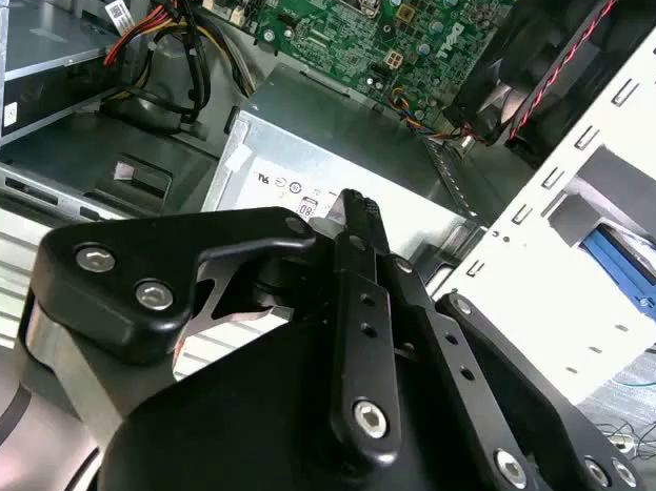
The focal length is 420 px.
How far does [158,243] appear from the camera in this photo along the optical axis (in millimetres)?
84

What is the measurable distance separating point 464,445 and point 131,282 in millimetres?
62

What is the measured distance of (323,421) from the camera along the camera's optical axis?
0.063 metres

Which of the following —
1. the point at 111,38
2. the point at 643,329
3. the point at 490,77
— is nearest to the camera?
the point at 490,77

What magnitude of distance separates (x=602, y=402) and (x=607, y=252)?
183.2 centimetres

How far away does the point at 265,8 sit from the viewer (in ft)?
0.970

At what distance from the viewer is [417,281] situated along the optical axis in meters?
0.118

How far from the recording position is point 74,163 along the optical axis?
25.2 cm

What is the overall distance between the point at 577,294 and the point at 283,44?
393mm

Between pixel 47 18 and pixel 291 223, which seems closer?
pixel 291 223

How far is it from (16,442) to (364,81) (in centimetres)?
44.5

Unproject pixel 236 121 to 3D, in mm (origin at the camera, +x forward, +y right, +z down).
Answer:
(201, -45, -60)

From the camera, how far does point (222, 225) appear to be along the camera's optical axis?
99mm

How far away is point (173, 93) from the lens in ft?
1.116

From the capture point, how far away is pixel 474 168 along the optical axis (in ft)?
0.947

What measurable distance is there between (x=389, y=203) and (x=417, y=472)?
0.169m

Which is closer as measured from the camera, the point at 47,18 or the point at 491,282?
the point at 47,18

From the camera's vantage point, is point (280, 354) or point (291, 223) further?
point (291, 223)

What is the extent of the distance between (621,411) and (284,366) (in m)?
2.250

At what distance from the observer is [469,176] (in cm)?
28.8

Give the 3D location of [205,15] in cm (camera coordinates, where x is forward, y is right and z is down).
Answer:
(29.9, -8.9, -16.8)

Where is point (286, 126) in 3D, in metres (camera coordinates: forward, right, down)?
(0.210, -0.021, -0.060)

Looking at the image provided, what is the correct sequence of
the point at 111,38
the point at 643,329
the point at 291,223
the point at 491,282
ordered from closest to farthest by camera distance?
the point at 291,223 < the point at 111,38 < the point at 491,282 < the point at 643,329
